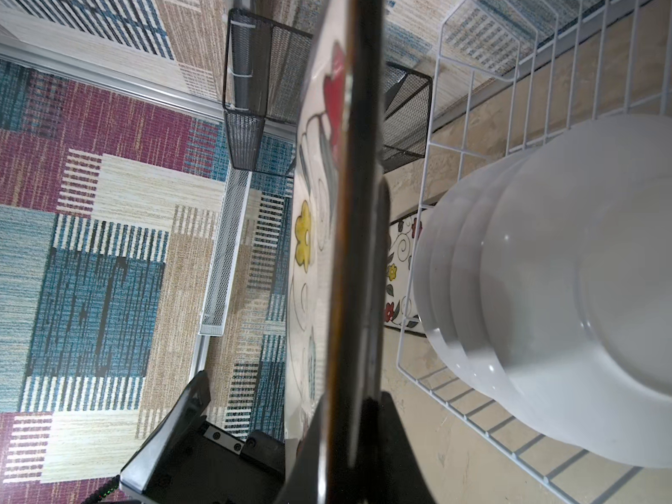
How far is the surface at column 448, row 217 from me, looking through this camera in metres? Leave out the unit.
0.220
Depth estimate for the surface at column 544, row 148, please. [metres] Leave out the unit.
0.175
Depth of the surface at column 173, row 435 from the viewer in metres? Leave out the unit.
0.195
Any idea how far the surface at column 173, row 435 is from the surface at column 405, row 457 in metres? Leave out the unit.
0.190
0.2m: is the surface at column 446, row 10 farther than that from the camera?
Yep
What is the direct line distance between the surface at column 446, row 10 and the surface at column 448, row 217 in metres? Leave out the unit.
0.312
How long would a straight line from the surface at column 664, row 307 to the surface at column 544, row 148 be in metres? Leave out the unit.
0.104
